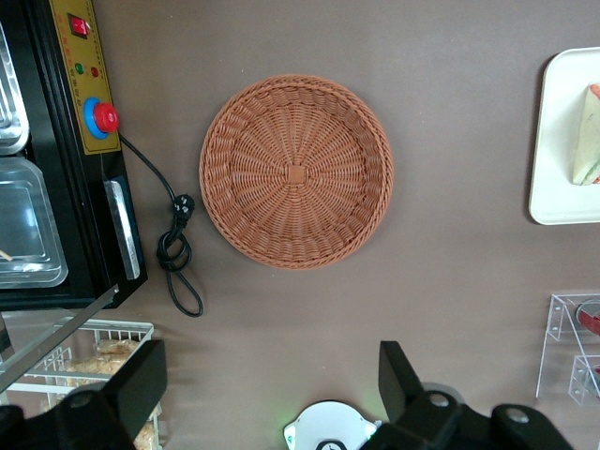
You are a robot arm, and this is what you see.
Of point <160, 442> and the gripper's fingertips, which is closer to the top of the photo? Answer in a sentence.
The gripper's fingertips are closer to the top edge than point <160, 442>.

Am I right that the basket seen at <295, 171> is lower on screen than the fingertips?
No.

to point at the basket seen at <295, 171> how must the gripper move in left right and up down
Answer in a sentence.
The lateral and vertical move bringing the gripper in line with the basket seen at <295, 171> is 0.004 metres right and 0.075 metres up.

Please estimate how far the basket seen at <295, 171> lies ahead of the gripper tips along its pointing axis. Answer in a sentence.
Along the gripper's pointing direction, the basket seen at <295, 171> lies ahead of the fingertips by 0.435 metres.

